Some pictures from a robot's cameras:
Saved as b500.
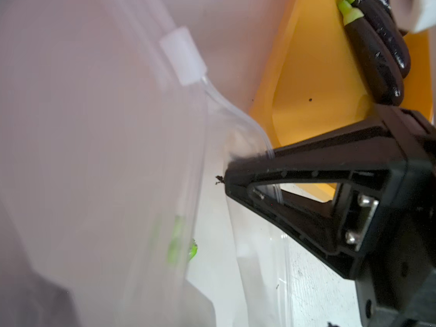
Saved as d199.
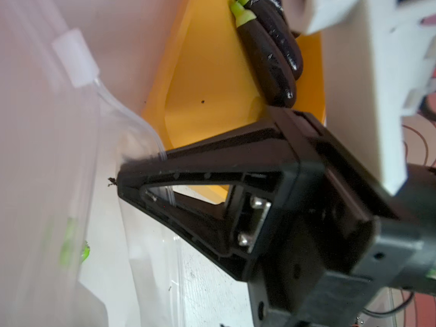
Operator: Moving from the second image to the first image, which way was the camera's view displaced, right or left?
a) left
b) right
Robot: a) left
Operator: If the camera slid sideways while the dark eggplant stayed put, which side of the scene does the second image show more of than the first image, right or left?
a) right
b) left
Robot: a) right
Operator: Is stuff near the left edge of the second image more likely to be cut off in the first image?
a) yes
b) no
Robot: b) no
